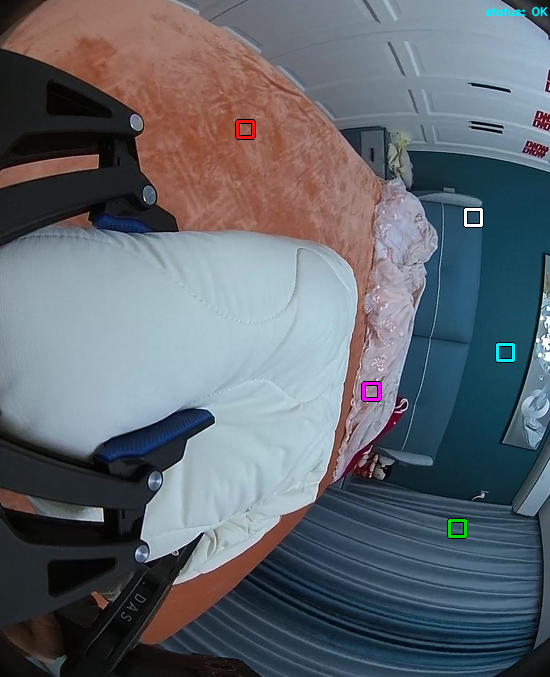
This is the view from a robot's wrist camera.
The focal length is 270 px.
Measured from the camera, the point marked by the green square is 1.33 m away.
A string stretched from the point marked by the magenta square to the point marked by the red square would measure 1.34 m.
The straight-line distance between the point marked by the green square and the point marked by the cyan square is 1.38 m.
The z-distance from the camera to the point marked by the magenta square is 1.39 m.
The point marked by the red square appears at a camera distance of 0.41 m.
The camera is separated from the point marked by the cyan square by 1.34 m.
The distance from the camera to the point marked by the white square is 1.25 m.
